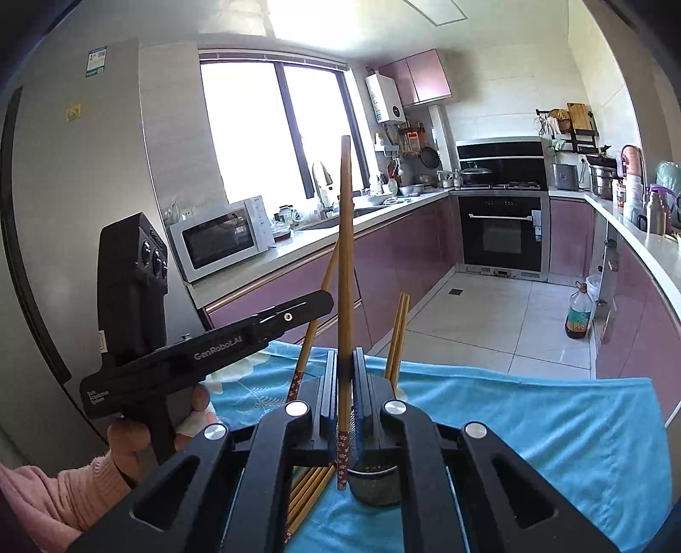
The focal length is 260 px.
> Find the distance between pixel [345, 508] and the camera.
about 8.4 inches
> Does the camera see pixel [514, 478] from a shorter distance than pixel [510, 343]? True or false?
true
> What's the distance to pixel [459, 372] from the camera position?
about 13.7 inches
> Checking: how far is pixel [431, 181] from my camera right now?
about 99.4 inches
